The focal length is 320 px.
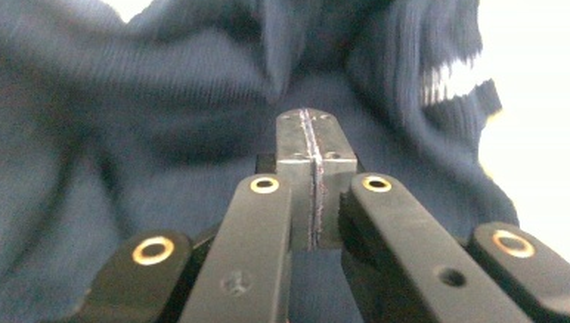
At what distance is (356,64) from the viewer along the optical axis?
164 millimetres

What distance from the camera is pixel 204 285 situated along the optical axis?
0.053 m

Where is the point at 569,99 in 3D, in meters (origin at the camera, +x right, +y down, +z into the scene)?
(0.158, -0.034, 0.175)

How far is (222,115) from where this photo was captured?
0.156 m

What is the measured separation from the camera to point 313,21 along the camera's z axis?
158 millimetres

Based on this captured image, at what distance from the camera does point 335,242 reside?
0.308 feet

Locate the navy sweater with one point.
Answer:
(157, 129)

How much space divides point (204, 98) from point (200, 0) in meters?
0.044

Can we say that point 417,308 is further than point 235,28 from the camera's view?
No

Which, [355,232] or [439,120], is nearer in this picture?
[355,232]

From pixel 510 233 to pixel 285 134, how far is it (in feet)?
0.210

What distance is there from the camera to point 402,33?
145 millimetres

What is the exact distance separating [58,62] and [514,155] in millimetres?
224

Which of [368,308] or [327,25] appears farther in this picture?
[327,25]

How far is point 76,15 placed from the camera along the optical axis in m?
0.139

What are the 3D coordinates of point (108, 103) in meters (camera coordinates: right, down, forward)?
(-0.083, -0.027, 0.150)

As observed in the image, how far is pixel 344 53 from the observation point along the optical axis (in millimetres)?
166

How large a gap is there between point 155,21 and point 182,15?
0.040 feet
